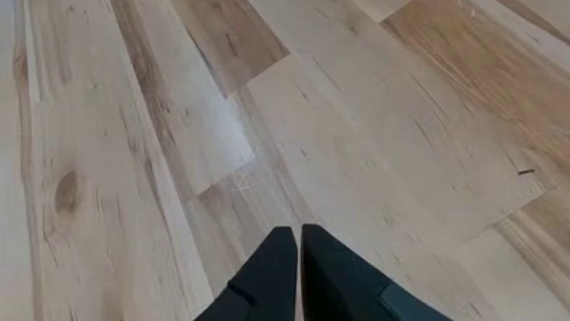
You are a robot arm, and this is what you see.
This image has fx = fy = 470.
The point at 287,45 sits 0.260 metres from the camera.
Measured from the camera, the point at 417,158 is 0.192 metres away.
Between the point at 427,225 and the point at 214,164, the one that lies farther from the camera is the point at 214,164.
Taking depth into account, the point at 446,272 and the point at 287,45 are 0.151 metres apart.
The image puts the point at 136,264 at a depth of 0.217 metres.
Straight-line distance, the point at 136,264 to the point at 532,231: 0.165 metres.
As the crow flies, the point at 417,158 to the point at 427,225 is 0.030 metres.
